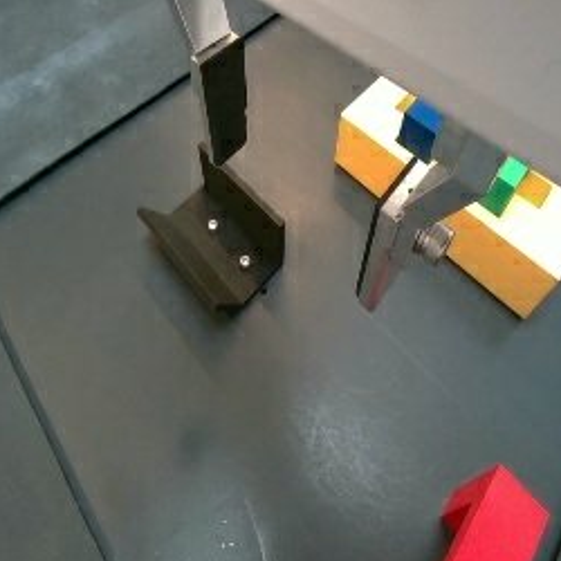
the surface at (x=115, y=407) depth estimate	295mm.
farthest of the surface at (x=102, y=454) and the surface at (x=452, y=261)	The surface at (x=452, y=261).
pixel of the dark fixture	(x=221, y=243)
